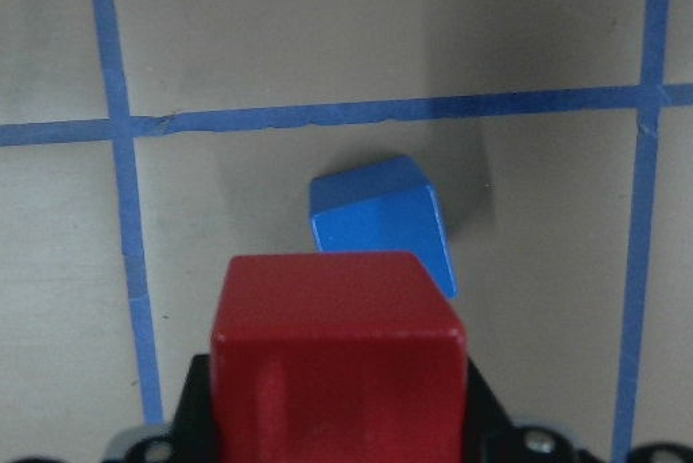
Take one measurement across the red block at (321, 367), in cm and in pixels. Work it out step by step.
Physical size ≈ 4.9 cm
Edges: (211, 367), (465, 367)
Size in pixels = 465 - 211 = 254 px
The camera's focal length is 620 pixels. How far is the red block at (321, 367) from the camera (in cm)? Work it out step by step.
Depth = focal length · physical size / size in pixels = 620 · 4.9 / 254 = 12.0 cm
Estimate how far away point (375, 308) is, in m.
0.127
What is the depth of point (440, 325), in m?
0.120
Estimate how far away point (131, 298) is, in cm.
30.6
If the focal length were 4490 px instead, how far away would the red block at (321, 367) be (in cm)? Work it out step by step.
Depth = focal length · physical size / size in pixels = 4490 · 4.9 / 254 = 86.6 cm
